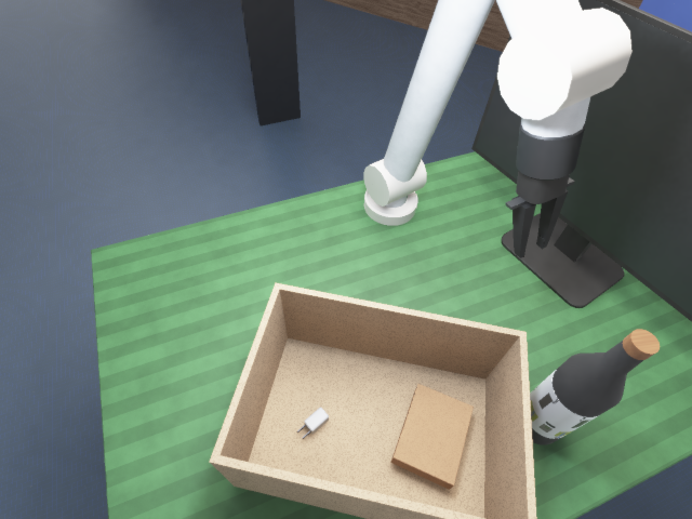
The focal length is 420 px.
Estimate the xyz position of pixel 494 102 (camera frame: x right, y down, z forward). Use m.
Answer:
(0.309, -0.327, 0.883)

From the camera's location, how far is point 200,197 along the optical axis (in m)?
2.067

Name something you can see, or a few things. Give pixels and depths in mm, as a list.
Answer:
- monitor [619,174]: 730 mm
- bottle [586,387]: 536 mm
- plug [315,422]: 674 mm
- box [433,436]: 654 mm

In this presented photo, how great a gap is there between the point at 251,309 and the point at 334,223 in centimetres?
27.6

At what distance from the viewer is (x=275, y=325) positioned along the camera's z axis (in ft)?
2.181

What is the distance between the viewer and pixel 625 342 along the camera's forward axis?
0.481 meters

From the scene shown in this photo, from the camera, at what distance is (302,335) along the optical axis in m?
0.761

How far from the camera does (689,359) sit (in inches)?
31.03

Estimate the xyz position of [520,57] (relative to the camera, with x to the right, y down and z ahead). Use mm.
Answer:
(189, -219, 460)

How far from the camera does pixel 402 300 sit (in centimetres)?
84.3

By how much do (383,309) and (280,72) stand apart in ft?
6.364

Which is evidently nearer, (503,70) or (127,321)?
(503,70)

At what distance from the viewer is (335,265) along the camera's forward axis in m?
0.888

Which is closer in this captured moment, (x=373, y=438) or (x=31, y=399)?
(x=373, y=438)

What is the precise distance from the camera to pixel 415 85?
0.683 m

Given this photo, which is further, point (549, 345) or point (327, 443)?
point (549, 345)

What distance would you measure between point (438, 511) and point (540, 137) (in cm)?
45.0

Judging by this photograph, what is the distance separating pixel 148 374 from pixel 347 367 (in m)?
0.345
